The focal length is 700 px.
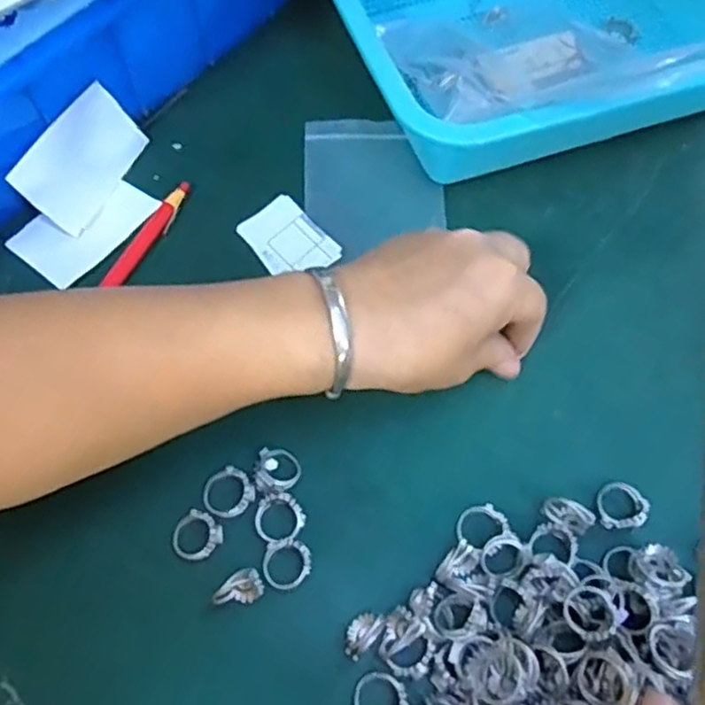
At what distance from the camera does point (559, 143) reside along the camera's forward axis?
412mm

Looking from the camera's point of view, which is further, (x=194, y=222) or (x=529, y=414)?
(x=194, y=222)

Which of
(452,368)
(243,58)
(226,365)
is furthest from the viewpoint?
(243,58)

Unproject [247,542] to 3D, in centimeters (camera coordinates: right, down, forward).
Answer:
(-4.8, 8.6, 31.8)

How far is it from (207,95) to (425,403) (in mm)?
240

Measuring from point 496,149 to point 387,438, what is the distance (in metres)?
0.184

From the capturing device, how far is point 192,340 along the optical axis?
0.870 feet

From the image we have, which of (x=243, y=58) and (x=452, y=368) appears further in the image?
(x=243, y=58)

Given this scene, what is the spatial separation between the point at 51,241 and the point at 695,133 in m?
0.384

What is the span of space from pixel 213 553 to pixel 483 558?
4.77 inches

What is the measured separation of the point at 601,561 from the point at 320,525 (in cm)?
12.9

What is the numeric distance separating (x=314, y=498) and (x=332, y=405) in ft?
0.148

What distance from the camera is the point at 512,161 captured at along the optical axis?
41.4cm

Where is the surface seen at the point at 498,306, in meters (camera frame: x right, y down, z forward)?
(0.060, -0.019, 0.289)

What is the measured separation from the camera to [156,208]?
38.9 centimetres

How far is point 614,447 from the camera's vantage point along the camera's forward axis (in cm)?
33.8

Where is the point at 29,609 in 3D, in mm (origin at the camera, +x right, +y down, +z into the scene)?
(-143, 114, 311)

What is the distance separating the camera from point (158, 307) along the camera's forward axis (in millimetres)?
273

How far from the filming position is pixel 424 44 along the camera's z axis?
1.404 ft

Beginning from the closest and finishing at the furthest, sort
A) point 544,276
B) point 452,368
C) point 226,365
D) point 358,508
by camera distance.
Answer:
point 226,365 → point 452,368 → point 358,508 → point 544,276

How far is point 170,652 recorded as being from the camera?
30.4cm

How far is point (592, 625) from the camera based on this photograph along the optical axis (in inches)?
11.55

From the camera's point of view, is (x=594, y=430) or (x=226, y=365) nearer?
(x=226, y=365)
